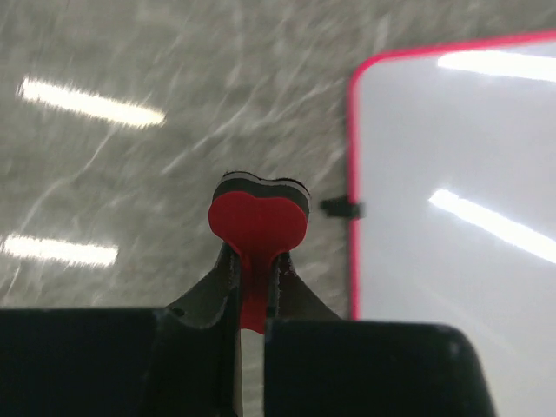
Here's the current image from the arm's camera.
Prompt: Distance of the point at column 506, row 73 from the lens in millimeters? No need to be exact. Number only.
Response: 234

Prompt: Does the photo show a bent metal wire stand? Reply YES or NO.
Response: NO.

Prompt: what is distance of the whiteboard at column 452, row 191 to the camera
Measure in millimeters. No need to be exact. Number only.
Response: 265

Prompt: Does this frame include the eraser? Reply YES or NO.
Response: YES.

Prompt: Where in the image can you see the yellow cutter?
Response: No yellow cutter visible.

